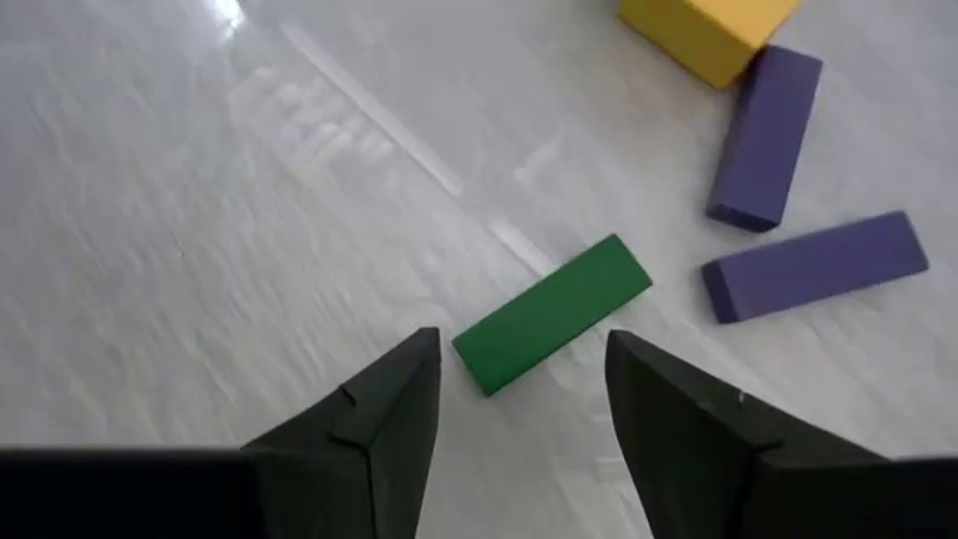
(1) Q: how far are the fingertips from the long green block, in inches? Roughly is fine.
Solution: ~3 inches
